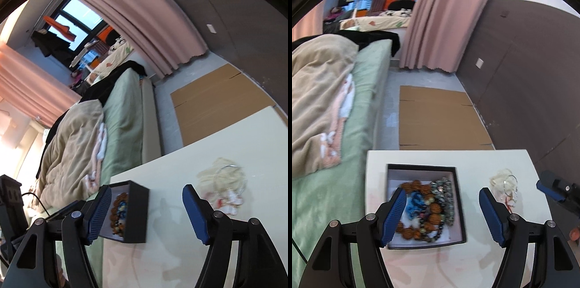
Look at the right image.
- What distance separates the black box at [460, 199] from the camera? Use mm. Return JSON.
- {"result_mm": 177}
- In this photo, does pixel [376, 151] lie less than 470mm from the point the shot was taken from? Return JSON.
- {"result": true}
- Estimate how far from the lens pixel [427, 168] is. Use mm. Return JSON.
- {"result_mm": 198}
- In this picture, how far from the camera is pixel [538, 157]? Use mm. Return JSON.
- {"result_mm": 596}
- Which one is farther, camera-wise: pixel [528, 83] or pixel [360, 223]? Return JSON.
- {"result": "pixel [528, 83]"}
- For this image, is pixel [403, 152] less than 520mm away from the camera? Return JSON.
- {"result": true}
